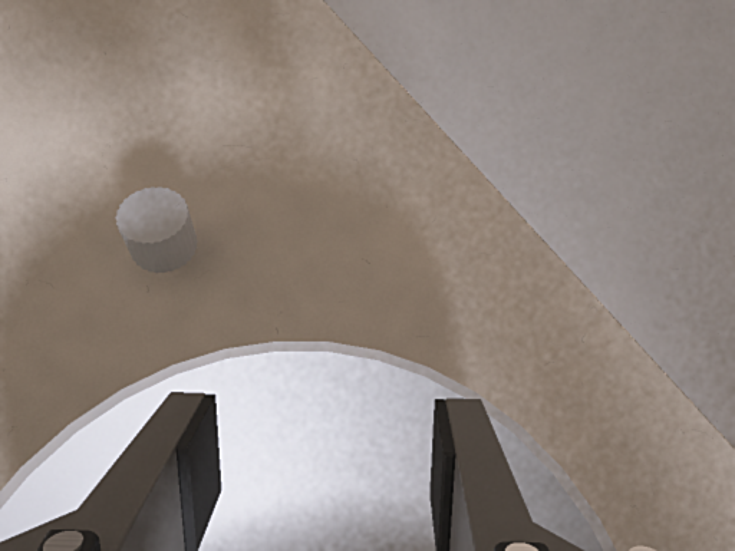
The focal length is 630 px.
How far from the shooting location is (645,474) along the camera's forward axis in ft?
0.728

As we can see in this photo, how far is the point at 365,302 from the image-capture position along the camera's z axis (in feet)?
0.824

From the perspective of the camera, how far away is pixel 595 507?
0.215m

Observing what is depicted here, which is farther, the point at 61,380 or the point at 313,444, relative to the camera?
the point at 61,380

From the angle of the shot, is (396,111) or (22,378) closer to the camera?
(22,378)

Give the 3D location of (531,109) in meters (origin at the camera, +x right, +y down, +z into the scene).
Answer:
(0.404, -0.407, 1.552)

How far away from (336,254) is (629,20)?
71.44 inches

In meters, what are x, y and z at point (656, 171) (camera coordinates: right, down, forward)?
(0.673, -0.242, 1.469)

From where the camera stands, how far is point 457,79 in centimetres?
159.2

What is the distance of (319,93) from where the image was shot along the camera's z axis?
0.311 meters

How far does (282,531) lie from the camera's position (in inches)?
7.84

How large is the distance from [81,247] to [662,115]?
161.1 cm

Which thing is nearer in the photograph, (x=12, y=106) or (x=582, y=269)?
(x=12, y=106)

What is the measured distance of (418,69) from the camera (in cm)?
160.3

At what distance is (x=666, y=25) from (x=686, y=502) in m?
1.874

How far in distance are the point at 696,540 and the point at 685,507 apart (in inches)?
0.42

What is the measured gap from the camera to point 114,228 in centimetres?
26.2
